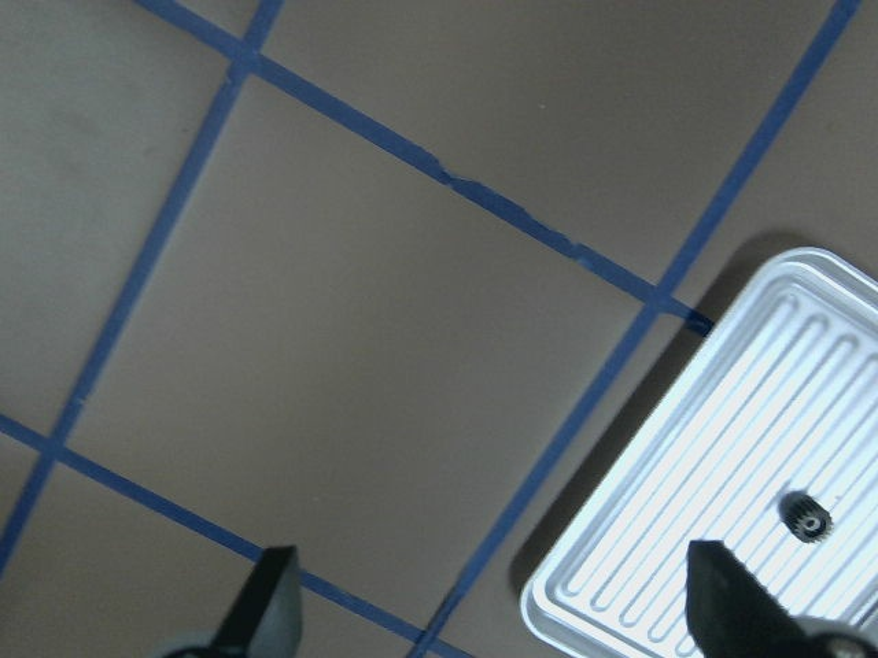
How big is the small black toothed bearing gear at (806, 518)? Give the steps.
Actual span ≈ 3.2 cm
Edge pixels: (784, 496), (825, 537)
Span in pixels = √((825 − 784)² + (537 − 496)²) = 58 px
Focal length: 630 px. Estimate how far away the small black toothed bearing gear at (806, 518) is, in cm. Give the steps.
Distance = focal length × actual span / span in pixels = 630 × 3.2 / 58 = 34.8 cm
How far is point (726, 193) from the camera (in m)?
0.319
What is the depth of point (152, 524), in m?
0.368
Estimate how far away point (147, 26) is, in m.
0.308
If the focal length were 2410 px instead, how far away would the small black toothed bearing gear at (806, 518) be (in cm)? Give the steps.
Distance = focal length × actual span / span in pixels = 2410 × 3.2 / 58 = 133.0 cm
